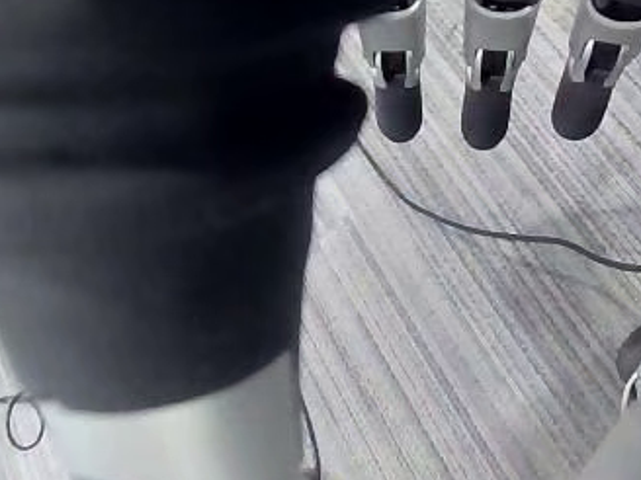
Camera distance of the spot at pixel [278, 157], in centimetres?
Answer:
About 6.6 cm from the camera.
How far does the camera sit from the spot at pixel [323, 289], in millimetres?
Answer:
Maybe 745 mm.
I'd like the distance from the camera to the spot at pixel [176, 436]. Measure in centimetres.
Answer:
Close to 9.6 cm.
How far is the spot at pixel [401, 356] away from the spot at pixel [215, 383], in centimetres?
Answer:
Looks like 59.6 cm.
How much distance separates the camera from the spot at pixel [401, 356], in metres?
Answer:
Maybe 0.668 m.
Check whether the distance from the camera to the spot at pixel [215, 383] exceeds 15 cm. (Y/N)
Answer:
N.
